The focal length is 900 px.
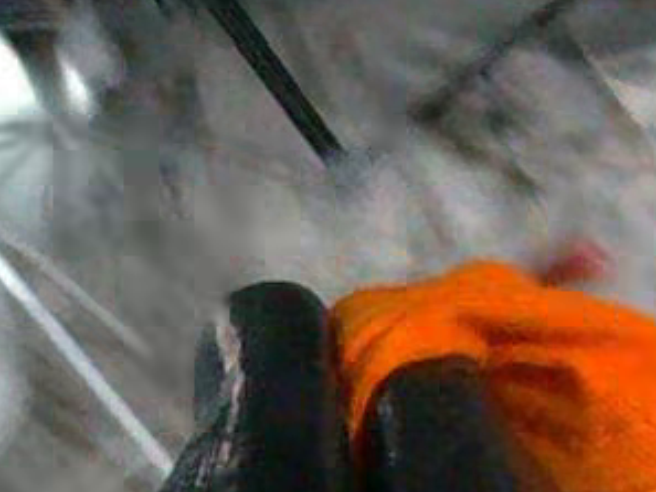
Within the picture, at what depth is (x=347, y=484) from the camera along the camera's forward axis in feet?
0.214

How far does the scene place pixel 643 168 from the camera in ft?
3.508

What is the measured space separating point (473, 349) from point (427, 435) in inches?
0.60

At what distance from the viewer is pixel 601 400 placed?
8.1 centimetres

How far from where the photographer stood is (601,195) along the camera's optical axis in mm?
1070

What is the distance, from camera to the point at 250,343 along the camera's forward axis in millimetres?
77

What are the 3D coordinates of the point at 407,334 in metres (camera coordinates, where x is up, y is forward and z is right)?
(-0.008, 0.079, 0.007)

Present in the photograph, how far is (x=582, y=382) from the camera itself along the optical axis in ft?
0.264

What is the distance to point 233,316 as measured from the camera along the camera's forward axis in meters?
0.084

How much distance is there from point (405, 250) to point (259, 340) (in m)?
1.083

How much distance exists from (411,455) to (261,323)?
2.0cm

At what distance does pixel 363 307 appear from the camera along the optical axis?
84 millimetres

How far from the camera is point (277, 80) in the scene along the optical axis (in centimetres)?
115.9

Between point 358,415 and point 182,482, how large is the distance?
1.6cm

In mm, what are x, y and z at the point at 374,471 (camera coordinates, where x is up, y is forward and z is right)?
(-17, 68, 4)

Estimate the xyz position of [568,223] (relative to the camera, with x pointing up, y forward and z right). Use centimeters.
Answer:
(2.5, 106.5, 28.0)

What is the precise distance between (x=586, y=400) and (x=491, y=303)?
0.012 meters

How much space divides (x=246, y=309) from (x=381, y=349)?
1.4cm
